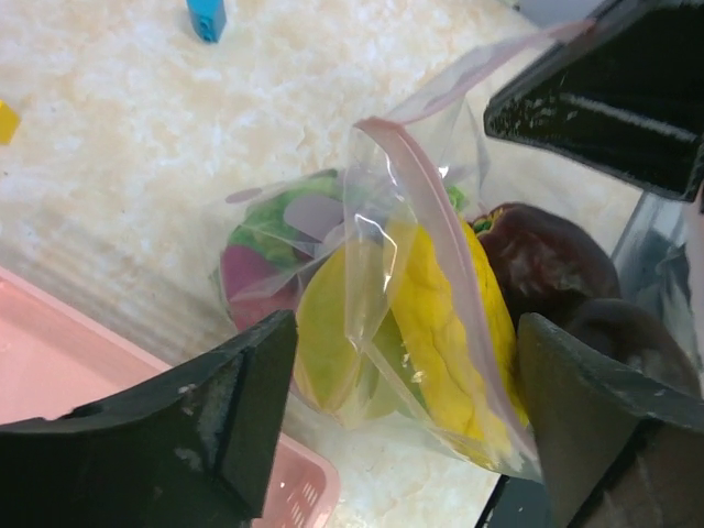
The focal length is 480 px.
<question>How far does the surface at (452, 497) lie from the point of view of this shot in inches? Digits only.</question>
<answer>14.3</answer>
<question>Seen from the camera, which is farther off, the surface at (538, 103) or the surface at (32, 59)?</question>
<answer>surface at (32, 59)</answer>
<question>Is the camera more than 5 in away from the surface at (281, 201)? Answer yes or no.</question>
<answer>yes</answer>
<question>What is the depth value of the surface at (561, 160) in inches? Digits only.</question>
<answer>18.6</answer>
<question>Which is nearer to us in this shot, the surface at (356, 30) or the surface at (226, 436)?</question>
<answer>surface at (226, 436)</answer>
